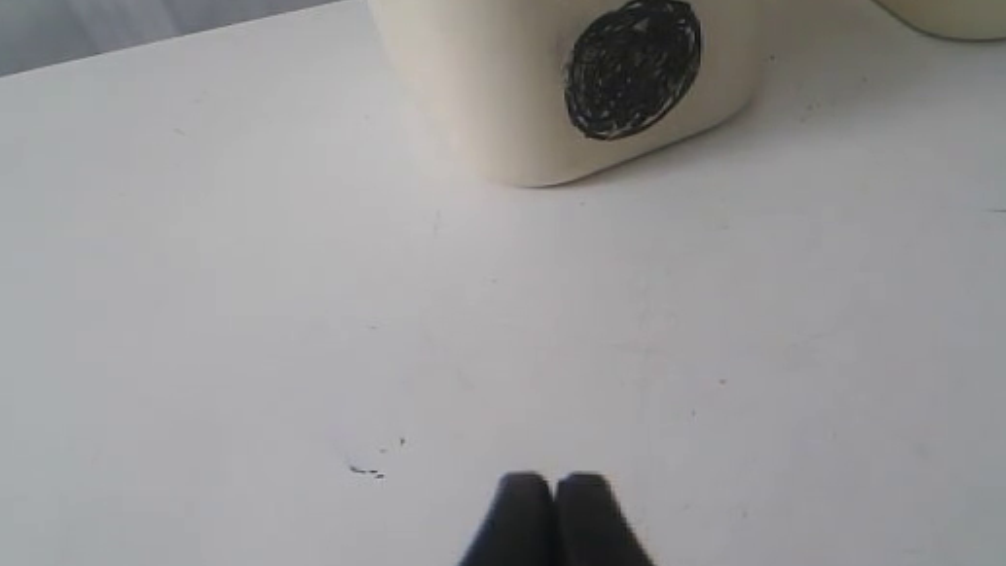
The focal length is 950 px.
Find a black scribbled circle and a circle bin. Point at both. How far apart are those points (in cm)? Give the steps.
Black scribbled circle: at (635, 59), depth ~ 42.9 cm
Circle bin: at (563, 57), depth ~ 41.4 cm
Difference across the image ~ 3.3 cm
Depth difference = 42.9 - 41.4 = 1.5 cm
Distance = sqrt(difference across the image**2 + depth difference**2) = sqrt(3.3**2 + 1.5**2) = 3.6 cm
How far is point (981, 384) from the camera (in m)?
0.33
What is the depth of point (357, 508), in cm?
33.0
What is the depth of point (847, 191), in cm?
42.8
